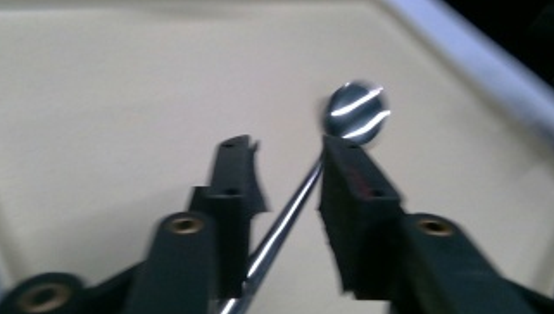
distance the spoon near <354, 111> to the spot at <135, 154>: 13.6 cm.
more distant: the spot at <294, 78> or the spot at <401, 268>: The spot at <294, 78>.
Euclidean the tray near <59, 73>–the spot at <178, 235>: 13.6 cm.
